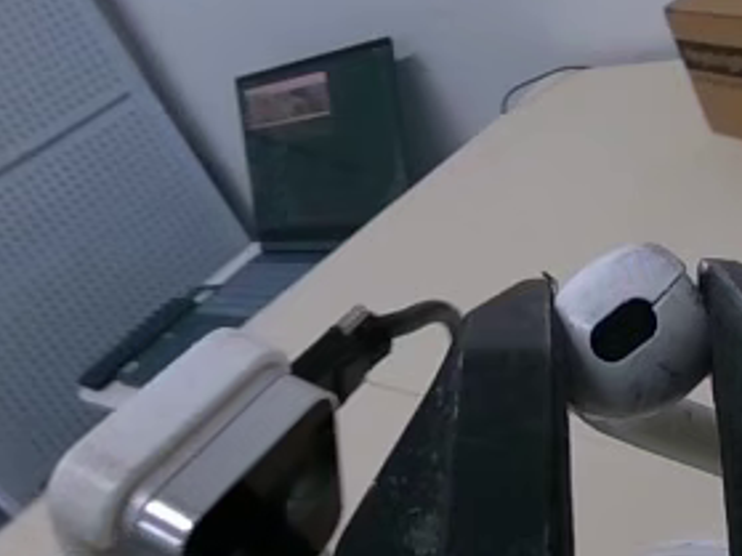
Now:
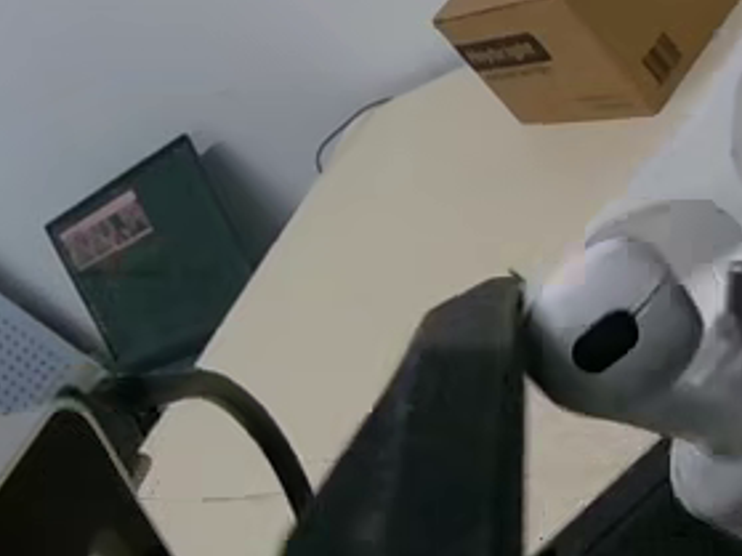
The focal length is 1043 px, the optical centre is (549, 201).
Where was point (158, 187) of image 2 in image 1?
[348, 77]
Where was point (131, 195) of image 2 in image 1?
[322, 77]
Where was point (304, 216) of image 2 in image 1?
[474, 150]
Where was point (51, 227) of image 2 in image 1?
[241, 81]
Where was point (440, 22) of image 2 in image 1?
[670, 11]
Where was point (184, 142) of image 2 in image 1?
[386, 44]
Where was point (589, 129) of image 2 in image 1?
out of view
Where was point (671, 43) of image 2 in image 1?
out of view
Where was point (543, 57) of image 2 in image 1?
out of view
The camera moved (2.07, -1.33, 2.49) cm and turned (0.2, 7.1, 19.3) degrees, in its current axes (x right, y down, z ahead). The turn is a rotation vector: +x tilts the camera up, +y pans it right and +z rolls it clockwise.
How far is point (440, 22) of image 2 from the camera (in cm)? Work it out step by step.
In image 1: (670, 11)
Lens distortion: small
Without the rotation = (670, 11) rotated by (-0.2, -7.1, -19.3) degrees = (474, 8)
Parallax in x = 474 - 440 = 34 px
Pixels from centre = 474 - 549 = -75 px
Depth = (focal length * move right - pixels from centre * move ahead) / parallax = (1043 * 2.07 - (-75) * 2.49) / 34 = (2159.01 - (-186.75)) / 34 = 2345.76 / 34 = 69.0 cm
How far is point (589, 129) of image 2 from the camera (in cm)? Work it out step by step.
In image 1: out of view, so can't triangulate
Depth ≈ 65.8 cm
